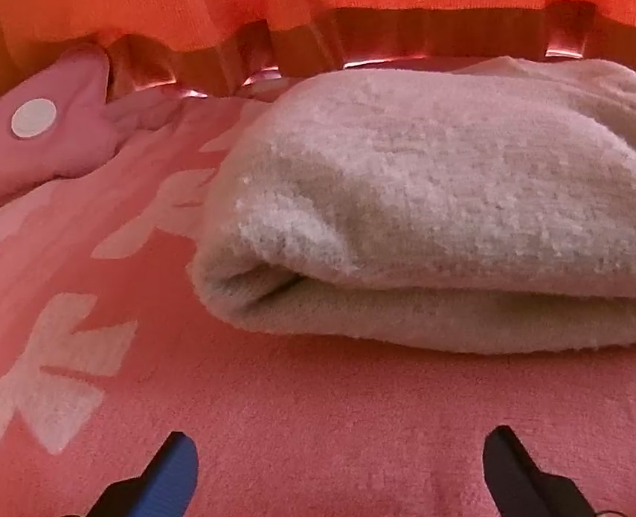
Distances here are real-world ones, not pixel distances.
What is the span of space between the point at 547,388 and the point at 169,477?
4.67 inches

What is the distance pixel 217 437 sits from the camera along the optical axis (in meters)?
0.148

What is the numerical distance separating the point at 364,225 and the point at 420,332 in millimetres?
41

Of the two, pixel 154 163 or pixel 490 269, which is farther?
pixel 154 163

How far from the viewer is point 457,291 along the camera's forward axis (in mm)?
136

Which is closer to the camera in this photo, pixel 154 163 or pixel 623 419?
pixel 623 419

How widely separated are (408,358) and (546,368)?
50mm

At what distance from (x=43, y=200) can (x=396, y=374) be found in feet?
1.236

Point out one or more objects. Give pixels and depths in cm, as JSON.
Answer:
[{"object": "pink blanket", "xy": [355, 497], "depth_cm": 12.0}, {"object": "grey fleecy garment", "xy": [496, 229], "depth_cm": 11.6}]

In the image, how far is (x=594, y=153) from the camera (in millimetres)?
123

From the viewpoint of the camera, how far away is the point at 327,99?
0.520ft

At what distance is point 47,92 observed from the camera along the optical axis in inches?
15.73

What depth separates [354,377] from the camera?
0.159 m

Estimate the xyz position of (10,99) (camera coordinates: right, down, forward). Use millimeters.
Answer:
(-326, -179, 388)

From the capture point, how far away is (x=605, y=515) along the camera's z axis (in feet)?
0.198

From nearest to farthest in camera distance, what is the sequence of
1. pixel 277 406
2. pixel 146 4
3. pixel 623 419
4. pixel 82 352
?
pixel 623 419 → pixel 277 406 → pixel 82 352 → pixel 146 4

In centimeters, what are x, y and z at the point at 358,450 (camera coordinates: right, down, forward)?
(1.2, 5.9, 13.3)

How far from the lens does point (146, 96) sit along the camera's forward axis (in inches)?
17.37
